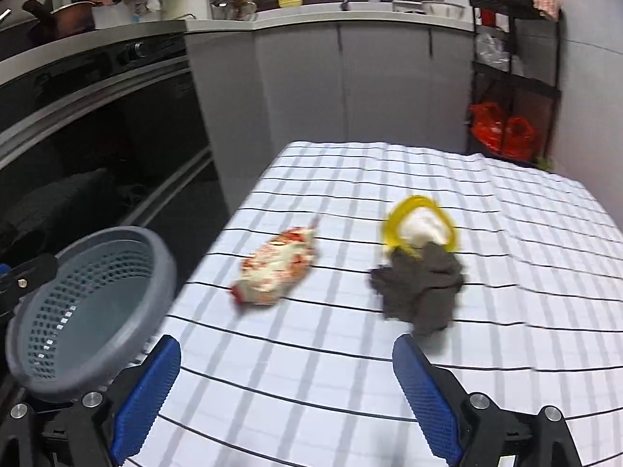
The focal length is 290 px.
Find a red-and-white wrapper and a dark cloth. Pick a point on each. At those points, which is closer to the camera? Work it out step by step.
Red-and-white wrapper: at (286, 257), depth ≈ 27.5 cm
Dark cloth: at (417, 289), depth ≈ 20.9 cm
Depths: 20.9 < 27.5
Closer: dark cloth
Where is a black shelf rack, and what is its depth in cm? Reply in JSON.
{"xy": [499, 78], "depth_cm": 54.0}
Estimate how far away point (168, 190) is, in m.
0.68
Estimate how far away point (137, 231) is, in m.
0.36
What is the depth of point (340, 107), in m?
1.08
